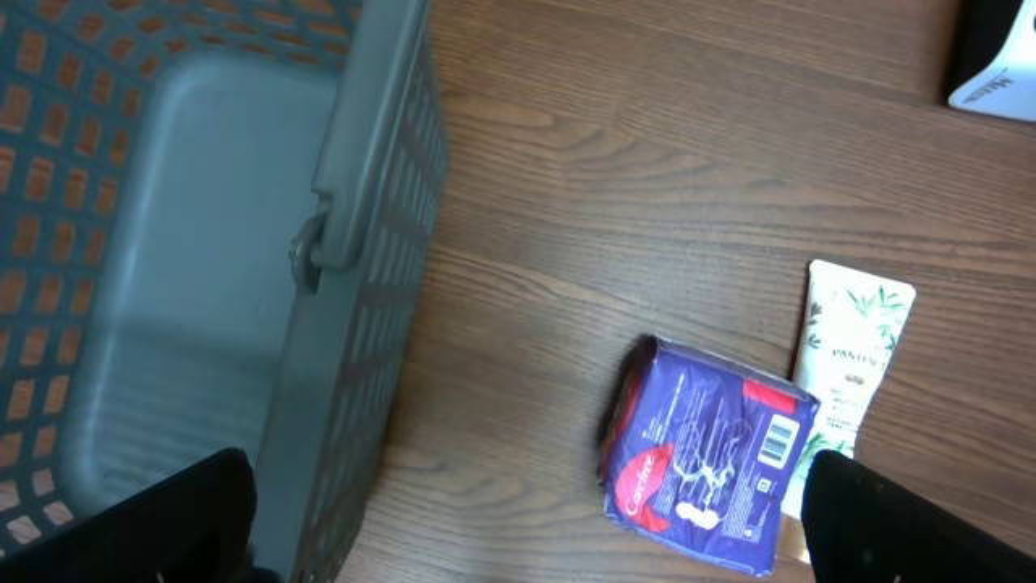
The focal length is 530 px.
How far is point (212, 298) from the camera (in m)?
0.42
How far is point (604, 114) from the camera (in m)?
0.41
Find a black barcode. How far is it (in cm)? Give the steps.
Position in the image: (782, 431)
Edges: (770, 463), (786, 418)
Apparent span = √((786 − 770)² + (463 − 418)²) = 48 px
Real span ≈ 3.2 cm
Depth = focal length × real span ÷ apparent span = 530 × 3.2 ÷ 48 = 35.3 cm
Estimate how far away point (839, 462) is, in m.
0.08
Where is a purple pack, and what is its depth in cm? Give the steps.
Position in the image: (714, 420)
Edges: (675, 548), (730, 362)
Apparent span = √((730 − 675)² + (548 − 362)²) = 194 px
Real span ≈ 13.0 cm
Depth = focal length × real span ÷ apparent span = 530 × 13.0 ÷ 194 = 35.5 cm
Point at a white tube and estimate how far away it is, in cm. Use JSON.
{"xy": [858, 308], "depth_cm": 38.3}
